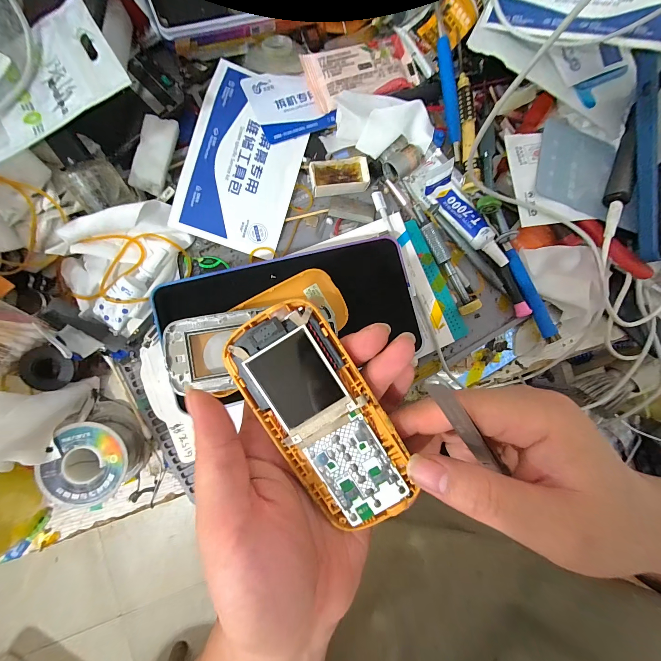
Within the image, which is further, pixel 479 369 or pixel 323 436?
pixel 479 369

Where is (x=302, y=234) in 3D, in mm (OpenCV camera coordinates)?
(-24, -82, 238)

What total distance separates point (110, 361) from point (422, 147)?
0.305 m

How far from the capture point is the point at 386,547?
0.261m

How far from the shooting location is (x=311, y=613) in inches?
4.77

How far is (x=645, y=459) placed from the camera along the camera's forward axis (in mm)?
655

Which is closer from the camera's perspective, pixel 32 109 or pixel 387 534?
pixel 32 109

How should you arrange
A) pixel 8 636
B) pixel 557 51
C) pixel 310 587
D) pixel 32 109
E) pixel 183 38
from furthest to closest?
pixel 8 636, pixel 557 51, pixel 183 38, pixel 32 109, pixel 310 587

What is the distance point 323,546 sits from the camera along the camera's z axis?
0.137 meters

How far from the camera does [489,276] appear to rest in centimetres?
24.7

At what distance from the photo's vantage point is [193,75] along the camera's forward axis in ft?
0.744

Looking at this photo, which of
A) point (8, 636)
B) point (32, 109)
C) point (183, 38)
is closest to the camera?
point (32, 109)

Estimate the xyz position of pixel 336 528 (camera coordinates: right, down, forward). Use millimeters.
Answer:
(3, 102, 144)

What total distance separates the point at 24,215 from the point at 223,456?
22.5cm

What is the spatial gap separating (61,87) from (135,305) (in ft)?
0.426

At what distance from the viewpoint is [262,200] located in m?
0.226

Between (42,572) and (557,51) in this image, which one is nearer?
(557,51)

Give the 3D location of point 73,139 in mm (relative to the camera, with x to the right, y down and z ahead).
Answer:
(-169, -125, 183)

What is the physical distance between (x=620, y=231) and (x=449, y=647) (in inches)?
14.35

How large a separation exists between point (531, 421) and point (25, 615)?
154.4 cm

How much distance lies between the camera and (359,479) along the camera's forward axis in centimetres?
14.0

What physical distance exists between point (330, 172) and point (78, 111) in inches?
6.39

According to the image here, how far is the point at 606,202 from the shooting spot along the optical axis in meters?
0.236
